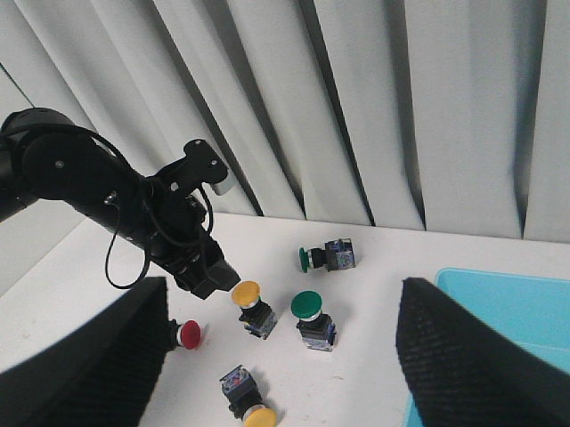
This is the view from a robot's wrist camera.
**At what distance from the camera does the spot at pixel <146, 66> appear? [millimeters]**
Depth: 638 millimeters.

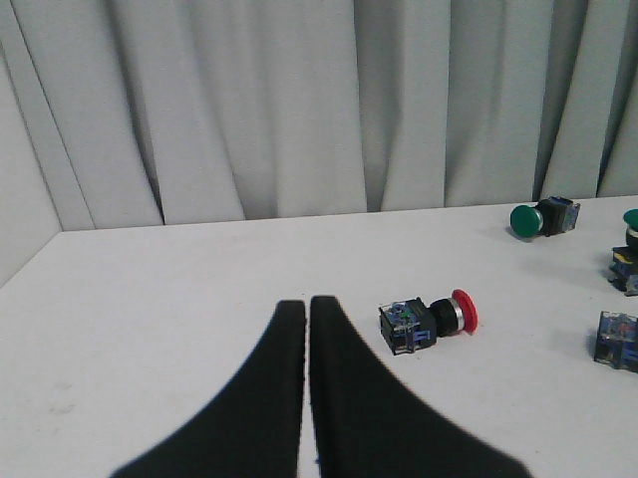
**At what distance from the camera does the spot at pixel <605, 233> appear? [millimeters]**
Depth: 579 millimeters.

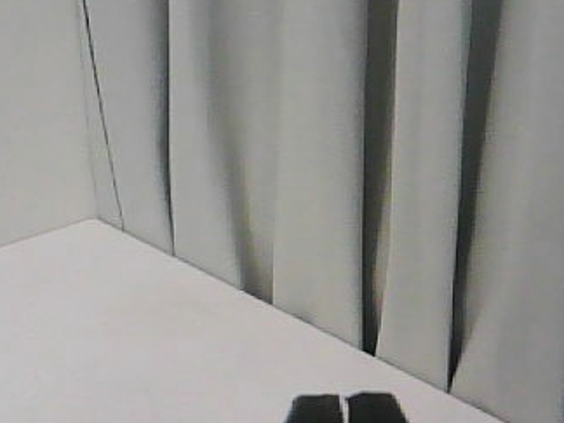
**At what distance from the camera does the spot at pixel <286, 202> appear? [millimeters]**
Depth: 857 millimeters.

